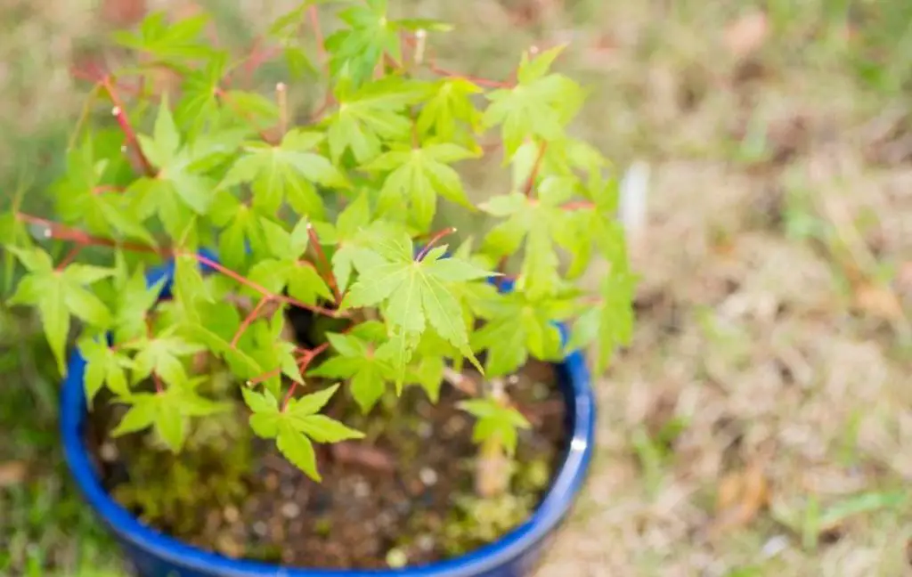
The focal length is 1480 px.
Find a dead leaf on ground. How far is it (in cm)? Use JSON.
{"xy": [739, 499], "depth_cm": 63.7}
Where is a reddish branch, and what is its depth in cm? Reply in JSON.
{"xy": [142, 247], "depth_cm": 53.3}
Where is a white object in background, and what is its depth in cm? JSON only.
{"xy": [635, 202], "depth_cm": 70.7}
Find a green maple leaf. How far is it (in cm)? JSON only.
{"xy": [413, 296], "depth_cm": 43.4}
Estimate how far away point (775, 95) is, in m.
0.760
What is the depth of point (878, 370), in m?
0.665
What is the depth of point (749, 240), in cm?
71.0
